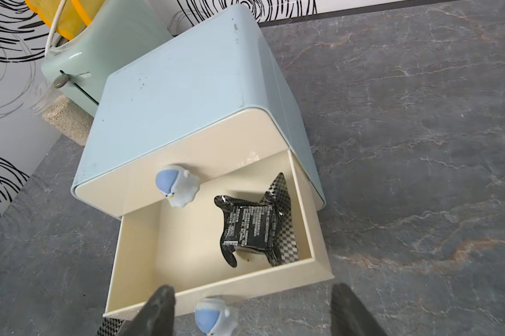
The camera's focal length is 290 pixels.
Q1. how much do we shift the wrist sideways to center the fingers on the black checkered cookie seen at (251,228)
[cm]
A1. 0.3 cm left

Q2. Distance from the jaw tips to the black checkered cookie seen at (251,228) along the approach axis in cm?
A2. 11.6 cm

